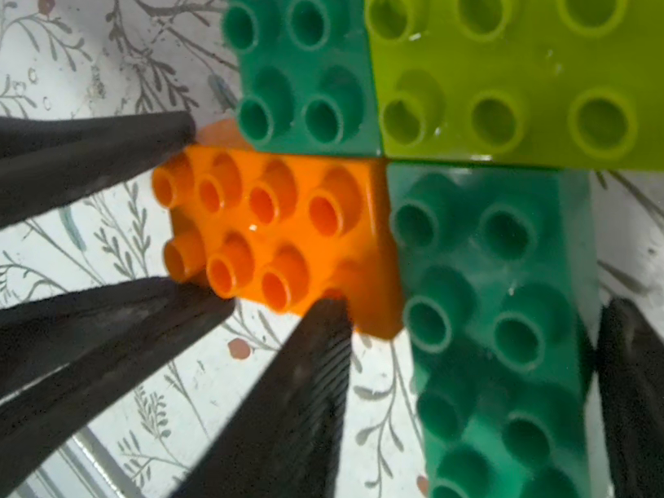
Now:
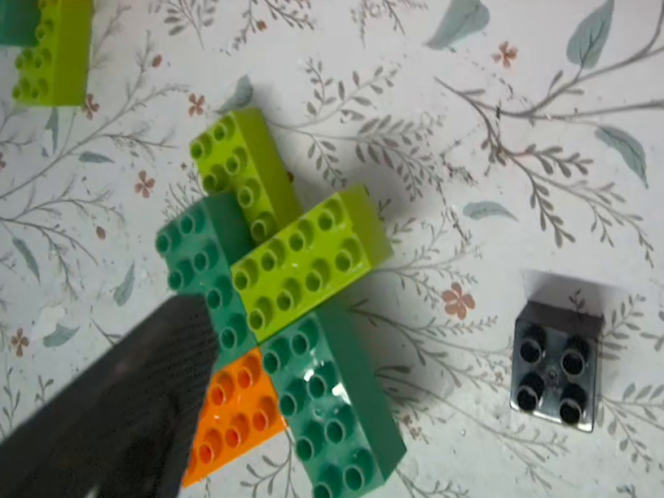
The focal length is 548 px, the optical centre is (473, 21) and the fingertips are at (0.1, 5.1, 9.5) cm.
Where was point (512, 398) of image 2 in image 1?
out of view
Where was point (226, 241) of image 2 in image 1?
out of view
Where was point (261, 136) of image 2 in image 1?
out of view
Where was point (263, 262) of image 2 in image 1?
out of view
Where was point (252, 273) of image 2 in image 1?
[420, 8]
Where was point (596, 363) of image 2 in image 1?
out of view
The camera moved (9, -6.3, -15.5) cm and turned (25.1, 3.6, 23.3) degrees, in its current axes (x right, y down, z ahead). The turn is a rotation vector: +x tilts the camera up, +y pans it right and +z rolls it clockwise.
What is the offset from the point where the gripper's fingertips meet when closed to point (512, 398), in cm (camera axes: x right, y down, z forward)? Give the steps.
Same point in image 1: out of view, so can't triangulate
Depth by eye: about 21.3 cm
Right of the camera: about 1.5 cm
Down from the camera: about 13.7 cm
Offset = (right, down, depth) - fingertips = (1.5, 13.7, 21.3) - (0.1, 5.1, 9.5) = (1.4, 8.6, 11.8) cm
Would closing now pinch that exact spot? no
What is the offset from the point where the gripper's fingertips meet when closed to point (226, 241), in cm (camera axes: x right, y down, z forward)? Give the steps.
Same point in image 1: out of view, so can't triangulate
Depth by eye: about 24.8 cm
Right of the camera: about -11.2 cm
Down from the camera: about 9.3 cm
Offset = (right, down, depth) - fingertips = (-11.2, 9.3, 24.8) - (0.1, 5.1, 9.5) = (-11.3, 4.2, 15.3) cm
Would closing now pinch that exact spot? no
